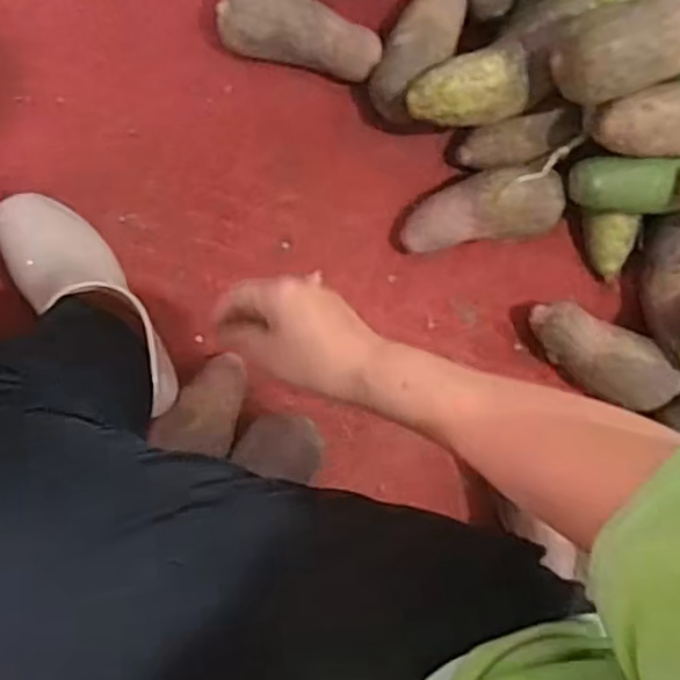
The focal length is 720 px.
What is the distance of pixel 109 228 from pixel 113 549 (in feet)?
1.49

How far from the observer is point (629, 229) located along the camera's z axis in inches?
31.54

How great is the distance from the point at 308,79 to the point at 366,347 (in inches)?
17.42

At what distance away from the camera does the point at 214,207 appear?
72.2 centimetres

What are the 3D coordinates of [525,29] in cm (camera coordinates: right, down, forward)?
(17.0, -30.0, 71.8)

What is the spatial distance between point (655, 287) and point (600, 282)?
5.2cm

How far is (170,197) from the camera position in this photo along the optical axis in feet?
2.33

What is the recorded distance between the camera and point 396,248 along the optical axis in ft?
2.54

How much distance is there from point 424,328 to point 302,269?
142mm

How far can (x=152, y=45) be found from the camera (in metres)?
0.72

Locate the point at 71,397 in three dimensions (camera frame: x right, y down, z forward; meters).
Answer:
(-0.193, 0.040, 0.486)

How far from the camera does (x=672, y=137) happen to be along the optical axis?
2.250ft

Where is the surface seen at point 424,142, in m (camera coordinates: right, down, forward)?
(0.081, -0.211, 0.773)

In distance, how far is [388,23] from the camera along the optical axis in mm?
758

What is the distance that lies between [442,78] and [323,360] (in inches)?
14.67

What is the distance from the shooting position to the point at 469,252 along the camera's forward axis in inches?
31.35

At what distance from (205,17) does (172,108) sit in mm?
107

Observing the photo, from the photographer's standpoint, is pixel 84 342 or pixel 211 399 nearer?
pixel 84 342

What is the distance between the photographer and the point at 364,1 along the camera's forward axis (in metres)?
0.76
